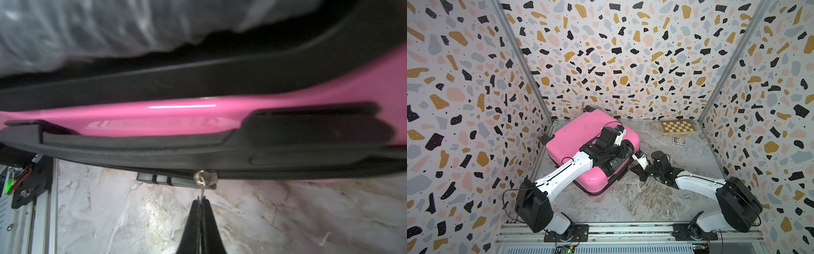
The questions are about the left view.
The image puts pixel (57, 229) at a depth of 0.229 metres.
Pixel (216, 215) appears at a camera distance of 0.182 metres.
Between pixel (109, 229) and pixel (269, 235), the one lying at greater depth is pixel (109, 229).
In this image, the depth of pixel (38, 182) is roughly 0.273 metres.
